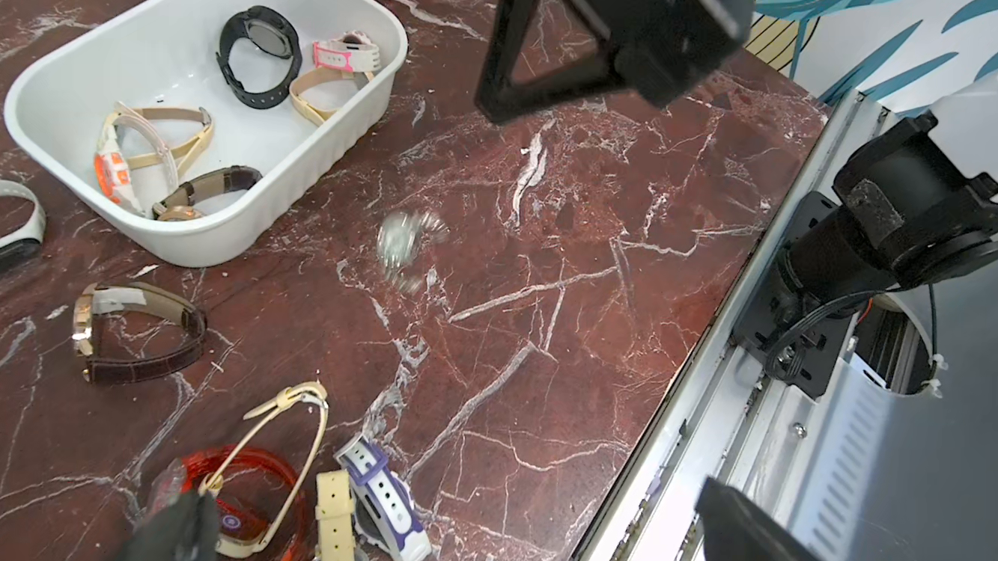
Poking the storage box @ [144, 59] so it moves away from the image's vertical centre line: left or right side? Right
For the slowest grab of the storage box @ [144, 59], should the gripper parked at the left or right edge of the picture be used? Right
